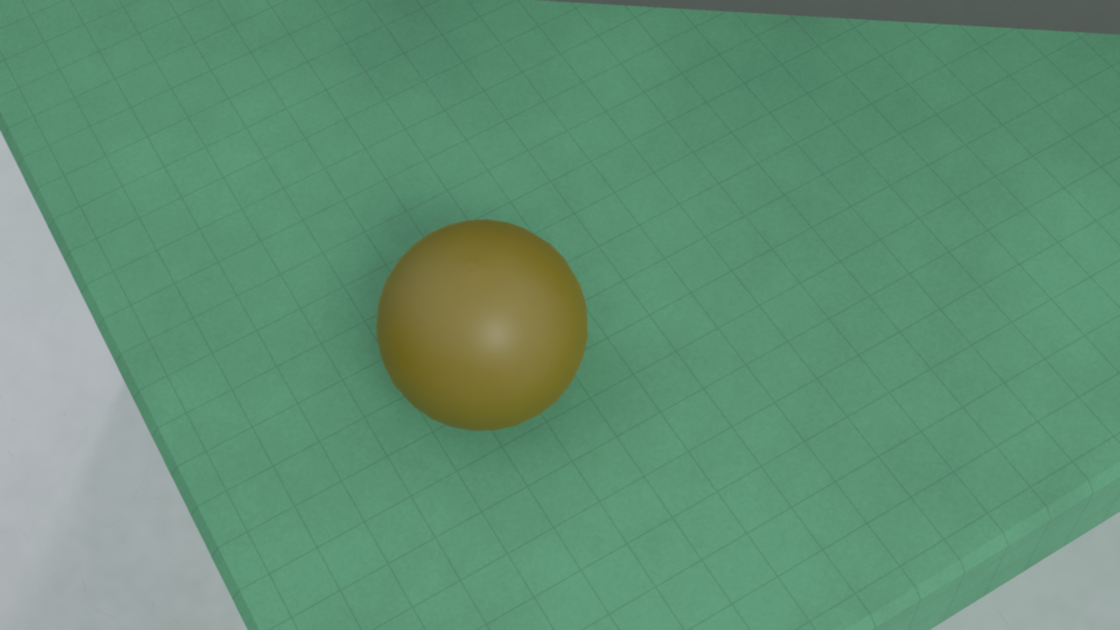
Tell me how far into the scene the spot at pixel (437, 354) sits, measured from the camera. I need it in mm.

roughly 268 millimetres

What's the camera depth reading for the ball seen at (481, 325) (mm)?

roughly 266 millimetres

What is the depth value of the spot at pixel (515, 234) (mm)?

roughly 277 millimetres

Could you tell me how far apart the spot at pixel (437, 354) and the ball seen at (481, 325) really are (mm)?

roughly 10 millimetres

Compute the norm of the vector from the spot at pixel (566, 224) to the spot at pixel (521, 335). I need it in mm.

roughly 59 millimetres

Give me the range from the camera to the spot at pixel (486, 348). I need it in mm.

roughly 266 millimetres

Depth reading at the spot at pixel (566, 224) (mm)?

roughly 321 millimetres

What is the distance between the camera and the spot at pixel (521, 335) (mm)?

roughly 267 millimetres

